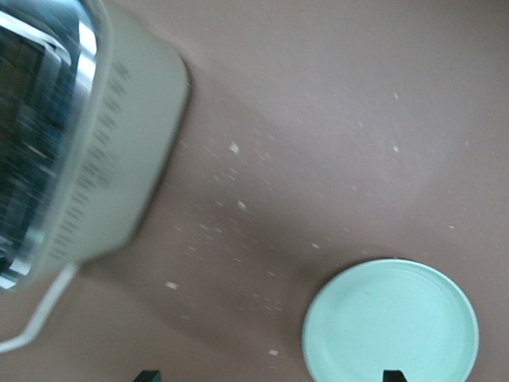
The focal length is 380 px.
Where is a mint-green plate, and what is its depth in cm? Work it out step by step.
Pixel: (388, 313)
Edge pixels: (304, 350), (477, 323)
Size in the image = √((477 - 304)² + (350 - 323)²) = 175 px
Physical size ≈ 20.2 cm
Distance = focal length × physical size / size in the image = 380 × 20.2 / 175 = 43.9 cm
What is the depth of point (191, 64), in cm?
41.3
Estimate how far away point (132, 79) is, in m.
0.294
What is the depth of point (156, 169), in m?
0.415
